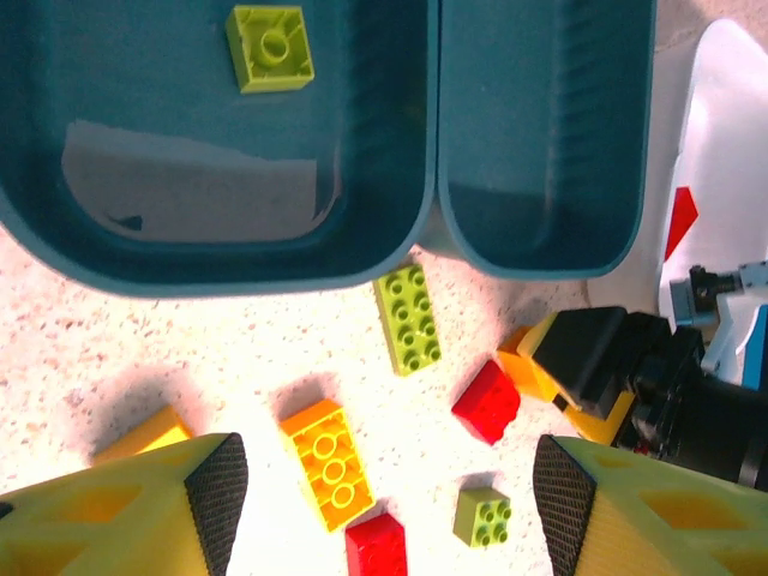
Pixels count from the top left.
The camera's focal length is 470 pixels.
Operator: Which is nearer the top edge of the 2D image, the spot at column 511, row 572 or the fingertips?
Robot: the fingertips
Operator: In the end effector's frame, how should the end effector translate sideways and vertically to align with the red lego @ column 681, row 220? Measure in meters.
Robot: 0.245 metres right; 0.055 metres down
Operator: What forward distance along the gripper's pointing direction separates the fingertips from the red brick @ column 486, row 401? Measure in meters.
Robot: 0.173 metres
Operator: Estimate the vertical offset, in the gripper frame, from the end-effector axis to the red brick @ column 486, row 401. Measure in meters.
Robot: 0.134 metres down
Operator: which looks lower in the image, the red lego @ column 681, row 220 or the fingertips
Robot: the fingertips
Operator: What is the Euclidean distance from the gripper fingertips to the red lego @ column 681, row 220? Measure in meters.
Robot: 0.401 metres
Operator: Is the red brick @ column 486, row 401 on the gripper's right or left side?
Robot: right
